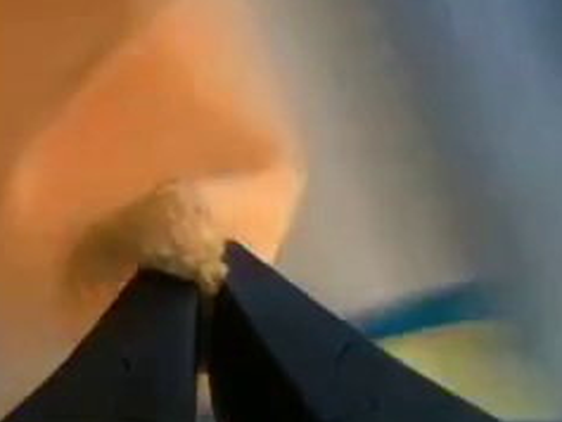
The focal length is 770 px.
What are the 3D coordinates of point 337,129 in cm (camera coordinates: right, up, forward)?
(3.9, 6.1, 58.3)

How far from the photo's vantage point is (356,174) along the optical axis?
1.898ft

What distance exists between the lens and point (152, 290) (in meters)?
0.087

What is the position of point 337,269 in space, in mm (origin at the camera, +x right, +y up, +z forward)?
(34, -37, 533)

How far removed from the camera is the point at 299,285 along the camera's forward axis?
0.506 m

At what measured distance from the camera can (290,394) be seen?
6.9 centimetres

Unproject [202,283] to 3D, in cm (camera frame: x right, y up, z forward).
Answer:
(-1.0, -0.9, 9.3)

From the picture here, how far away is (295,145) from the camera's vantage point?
1.796 ft

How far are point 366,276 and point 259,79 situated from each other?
15.3 cm

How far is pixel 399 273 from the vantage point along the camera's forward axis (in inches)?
22.46

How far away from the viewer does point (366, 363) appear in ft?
0.242

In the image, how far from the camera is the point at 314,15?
612 millimetres

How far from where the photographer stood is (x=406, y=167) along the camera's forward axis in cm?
61.9

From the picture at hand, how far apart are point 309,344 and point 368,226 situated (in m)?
0.493
